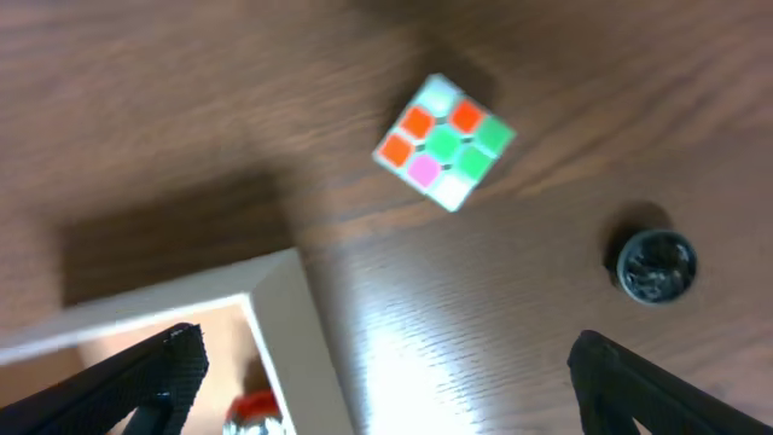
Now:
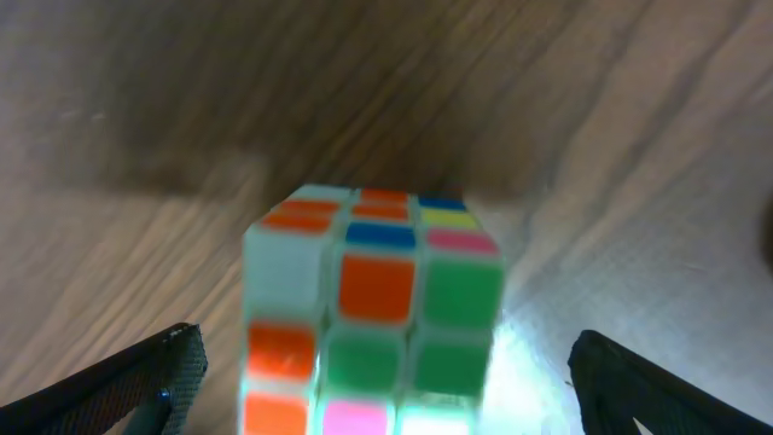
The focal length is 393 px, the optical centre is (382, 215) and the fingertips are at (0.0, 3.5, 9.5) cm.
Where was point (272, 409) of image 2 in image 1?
[400, 145]
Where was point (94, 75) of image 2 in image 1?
out of view
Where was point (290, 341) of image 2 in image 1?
[423, 119]
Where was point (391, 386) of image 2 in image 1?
[448, 159]
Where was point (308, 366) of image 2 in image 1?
[423, 134]
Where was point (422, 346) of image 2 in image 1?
[468, 147]
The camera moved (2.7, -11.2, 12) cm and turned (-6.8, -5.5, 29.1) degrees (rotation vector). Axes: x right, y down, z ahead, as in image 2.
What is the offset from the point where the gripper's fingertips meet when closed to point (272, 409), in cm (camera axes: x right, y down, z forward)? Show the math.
Match in image 1: (400, 145)
Lens distortion: small
With the camera's turn undone = (400, 145) rotated by (6.8, 5.5, -29.1) degrees = (388, 88)
Shift in y = 88 - 409 = -321 px
Pixels from centre = 88 - 215 = -127 px
Depth = (focal length * move down - pixels from centre * move ahead) / shift = (393 * (-11.2) - (-127) * 12) / (-321) = (-4401.6 - (-1524)) / (-321) = -2877.6 / (-321) = 9.0 cm
Right of the camera = (x - centre x) * depth / focal length = (272 - 382) * 9.0 / 393 = -2.5 cm
Down from the camera = (y - centre y) * depth / focal length = (409 - 215) * 9.0 / 393 = 4.4 cm
Offset = (right, down, depth) - fingertips = (-2.5, 4.4, 9.0) - (0.0, 3.5, 9.5) = (-2.5, 0.9, -0.5) cm
Would closing now pinch that exact spot? maybe
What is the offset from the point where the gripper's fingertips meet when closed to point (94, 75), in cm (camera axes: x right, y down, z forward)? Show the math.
Match in image 1: out of view, so can't triangulate
Depth ~ 12.7 cm
Right of the camera = (x - centre x) * depth / focal length = (94 - 382) * 12.7 / 393 = -9.3 cm
Down from the camera = (y - centre y) * depth / focal length = (75 - 215) * 12.7 / 393 = -4.5 cm
Offset = (right, down, depth) - fingertips = (-9.3, -4.5, 12.7) - (0.0, 3.5, 9.5) = (-9.3, -8.0, 3.2) cm
Would closing now pinch that exact spot? no
